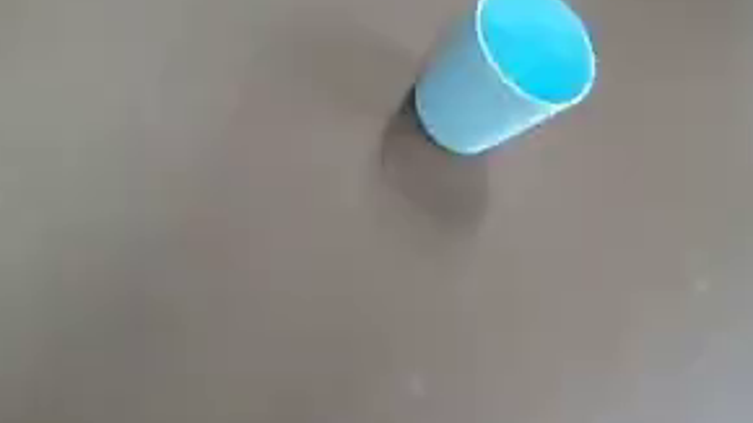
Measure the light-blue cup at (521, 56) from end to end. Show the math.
Physical size: about 10.2 cm
Edges: (438, 140), (570, 8)
Size in the image = sqrt((570 - 438)^2 + (140 - 8)^2) = 187 px
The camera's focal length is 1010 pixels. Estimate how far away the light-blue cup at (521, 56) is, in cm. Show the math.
Depth = focal length * physical size / size in the image = 1010 * 10.2 / 187 = 55.1 cm
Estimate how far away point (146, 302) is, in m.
0.454
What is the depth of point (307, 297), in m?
0.500
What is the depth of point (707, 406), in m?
0.630
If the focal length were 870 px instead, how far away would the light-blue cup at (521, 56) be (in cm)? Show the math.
Depth = focal length * physical size / size in the image = 870 * 10.2 / 187 = 47.5 cm
